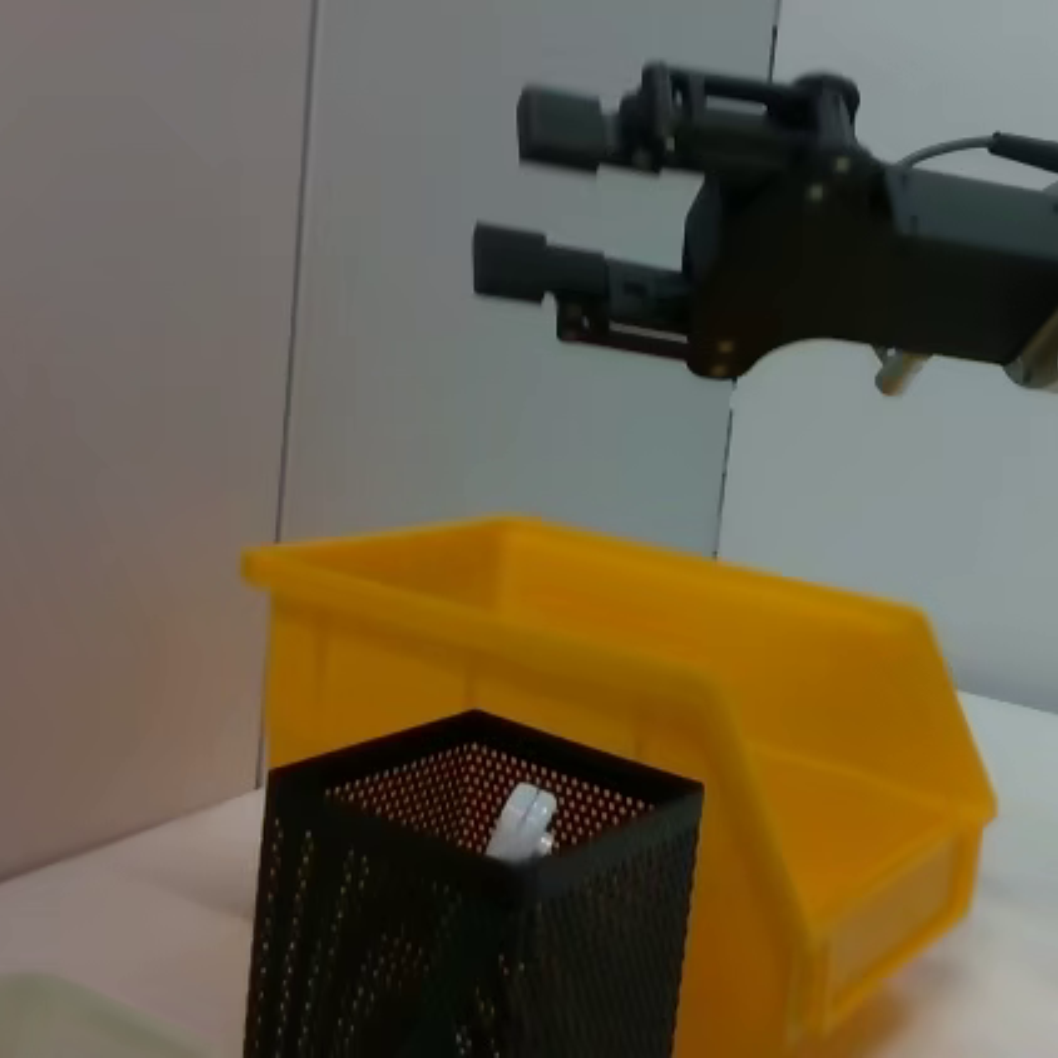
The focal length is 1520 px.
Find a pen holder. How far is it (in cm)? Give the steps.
Position in the image: (409, 943)
Endpoints: (259, 885), (690, 885)
Size in the image = 690 - 259 = 431 px
Actual size ≈ 9.7 cm
Distance = focal length * actual size / size in the image = 1520 * 9.7 / 431 = 34.2 cm
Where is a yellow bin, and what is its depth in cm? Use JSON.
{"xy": [806, 700], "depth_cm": 54.5}
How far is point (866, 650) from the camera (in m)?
0.53
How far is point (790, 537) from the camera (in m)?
0.97
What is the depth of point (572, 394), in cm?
79.9
